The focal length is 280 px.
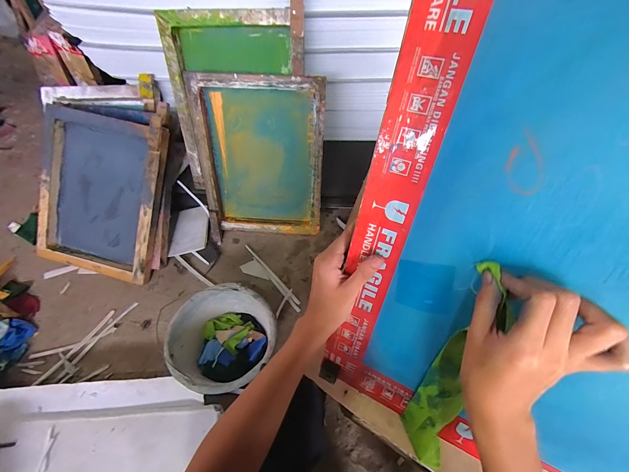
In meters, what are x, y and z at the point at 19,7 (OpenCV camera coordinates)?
(-1.742, -1.347, 1.681)

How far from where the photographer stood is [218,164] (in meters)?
0.878

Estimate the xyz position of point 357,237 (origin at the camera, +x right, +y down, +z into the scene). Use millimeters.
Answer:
(43, 1, 282)

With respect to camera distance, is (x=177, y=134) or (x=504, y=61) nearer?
(x=504, y=61)

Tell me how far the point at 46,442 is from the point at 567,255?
3.186 ft

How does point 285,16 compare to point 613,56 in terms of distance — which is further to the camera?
point 285,16

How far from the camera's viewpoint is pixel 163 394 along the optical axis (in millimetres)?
676

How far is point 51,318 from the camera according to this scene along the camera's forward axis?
2.778 feet

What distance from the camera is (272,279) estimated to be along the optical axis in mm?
890

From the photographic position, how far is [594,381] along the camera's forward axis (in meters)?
0.234

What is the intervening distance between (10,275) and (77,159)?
1.393 ft

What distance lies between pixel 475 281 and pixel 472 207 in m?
0.069

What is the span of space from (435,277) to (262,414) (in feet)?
0.731

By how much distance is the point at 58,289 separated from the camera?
35.13 inches

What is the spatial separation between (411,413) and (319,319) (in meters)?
0.163

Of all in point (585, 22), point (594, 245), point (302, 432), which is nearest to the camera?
point (585, 22)

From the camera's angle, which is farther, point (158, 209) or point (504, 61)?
point (158, 209)

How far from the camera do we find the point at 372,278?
11.39 inches

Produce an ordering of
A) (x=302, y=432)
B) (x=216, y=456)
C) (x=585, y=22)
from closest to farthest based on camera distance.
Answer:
(x=585, y=22) < (x=216, y=456) < (x=302, y=432)

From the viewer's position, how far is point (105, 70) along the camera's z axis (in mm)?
900

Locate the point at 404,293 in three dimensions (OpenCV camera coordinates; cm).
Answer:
(9.0, 5.7, 28.4)

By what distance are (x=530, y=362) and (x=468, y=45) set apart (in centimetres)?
21.6

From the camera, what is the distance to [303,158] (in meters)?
0.876
